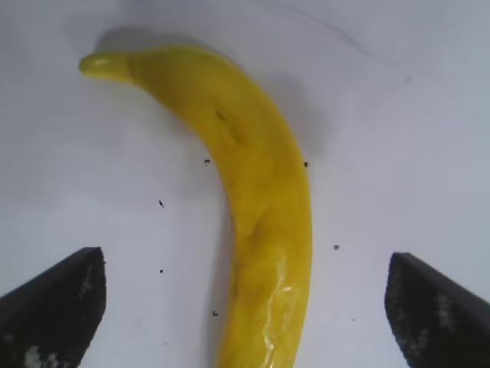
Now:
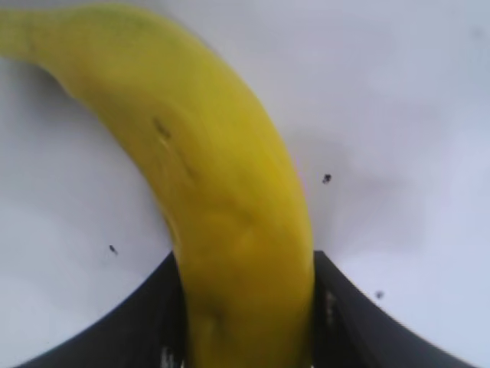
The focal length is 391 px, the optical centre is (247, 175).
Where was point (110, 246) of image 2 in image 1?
[158, 201]
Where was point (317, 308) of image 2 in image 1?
on the gripper
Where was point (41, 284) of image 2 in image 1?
[110, 223]
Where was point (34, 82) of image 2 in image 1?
[120, 90]
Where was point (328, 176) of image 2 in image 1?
[305, 164]
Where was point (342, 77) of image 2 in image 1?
[317, 99]
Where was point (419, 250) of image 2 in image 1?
[364, 218]
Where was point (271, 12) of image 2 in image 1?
[273, 55]
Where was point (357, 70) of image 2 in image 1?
[327, 95]
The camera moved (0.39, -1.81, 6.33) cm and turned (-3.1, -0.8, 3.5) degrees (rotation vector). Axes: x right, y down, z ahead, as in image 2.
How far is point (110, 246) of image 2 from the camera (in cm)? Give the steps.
Same point in image 1: (158, 201)
Lens distortion: small
Corrected for the turn = (158, 201) rotated by (3.1, 0.8, -3.5) degrees = (165, 185)
Shift in y = 185 − 246 = -61 px
Pixels from centre = 185 − 175 = 10 px
Depth = (focal length × move down − pixels from centre × move ahead) / shift = (391 × (-1.81) − 10 × 6.33) / (-61) = (-707.71 − 63.3) / (-61) = -771.01 / (-61) = 12.6 cm
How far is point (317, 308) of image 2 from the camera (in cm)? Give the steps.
Same point in image 1: it moves with the camera, so can't triangulate
Depth by eye ≈ 10.0 cm
